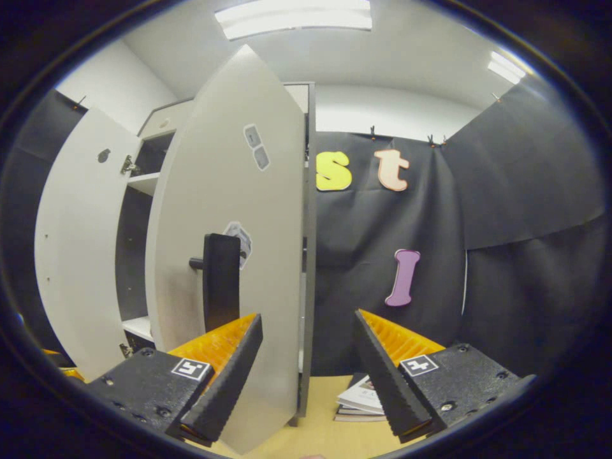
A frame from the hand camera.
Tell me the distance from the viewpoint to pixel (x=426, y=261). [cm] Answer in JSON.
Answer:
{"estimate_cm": 80.0}
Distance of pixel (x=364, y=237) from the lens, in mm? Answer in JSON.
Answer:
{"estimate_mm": 834}
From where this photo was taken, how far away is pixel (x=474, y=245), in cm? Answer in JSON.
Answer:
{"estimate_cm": 69.3}
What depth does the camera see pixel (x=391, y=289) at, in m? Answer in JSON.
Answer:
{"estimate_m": 0.796}
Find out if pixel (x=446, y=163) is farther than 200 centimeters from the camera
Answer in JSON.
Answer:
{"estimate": false}
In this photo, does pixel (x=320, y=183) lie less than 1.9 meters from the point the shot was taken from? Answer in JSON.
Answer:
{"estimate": true}
